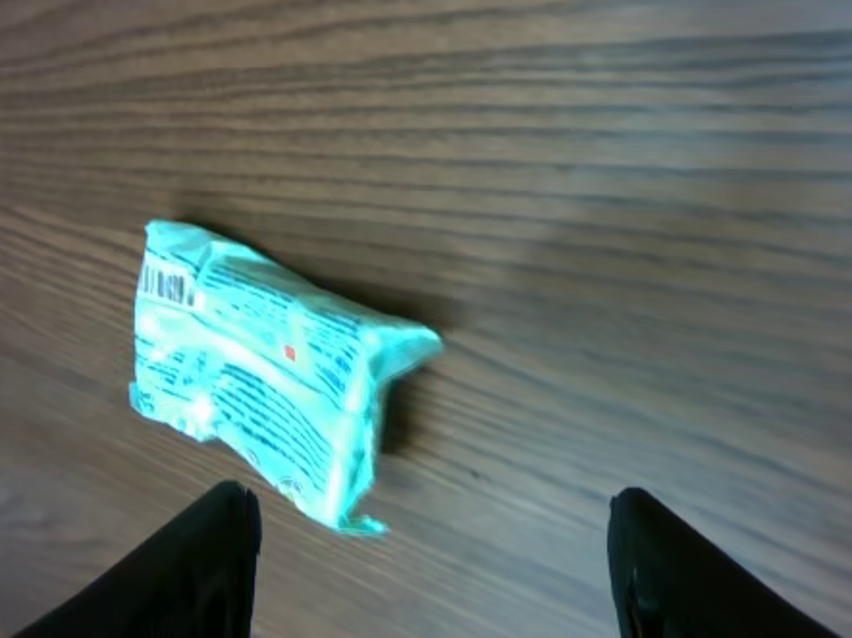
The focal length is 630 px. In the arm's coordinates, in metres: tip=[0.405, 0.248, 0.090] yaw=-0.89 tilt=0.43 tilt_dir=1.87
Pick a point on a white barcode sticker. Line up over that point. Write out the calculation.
White barcode sticker: pixel (168, 282)
Where the gripper would land: (579, 329)
Gap right in the image ≈ -0.133 m
Gap up in the image ≈ 0.004 m
Image right, in the arm's axes = (cos(yaw), sin(yaw)) = (cos(-0.89), sin(-0.89)) = (0.629, -0.777)
Image up, in the arm's axes = (-sin(yaw), cos(yaw)) = (0.777, 0.629)
Move = gap right × image right + gap up × image up = -0.133 × (0.629, -0.777) + 0.004 × (0.777, 0.629) = (-0.081, 0.106) m
Target = tip + move = (0.405, 0.248) + (-0.081, 0.106) = (0.324, 0.354) m
Distance to move = √((-0.081)² + 0.106²) = 0.133 m
Lined up to begin with (within 0.02 m)? 0.133 ≥ 0.02, so no
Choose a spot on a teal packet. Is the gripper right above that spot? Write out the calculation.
Teal packet: pixel (270, 359)
Where the gripper would land: (579, 329)
Gap right in the image ≈ -0.087 m
Gap up in the image ≈ -0.014 m
Image right, in the arm's axes = (cos(yaw), sin(yaw)) = (cos(-0.89), sin(-0.89)) = (0.629, -0.777)
Image up, in the arm's axes = (-sin(yaw), cos(yaw)) = (0.777, 0.629)
Move = gap right × image right + gap up × image up = -0.087 × (0.629, -0.777) + (-0.014) × (0.777, 0.629) = (-0.066, 0.059) m
Target = tip + move = (0.405, 0.248) + (-0.066, 0.059) = (0.339, 0.307) m
Distance to move = √((-0.066)² + 0.059²) = 0.089 m
Lined up (within 0.02 m)? 0.089 ≥ 0.02, so no
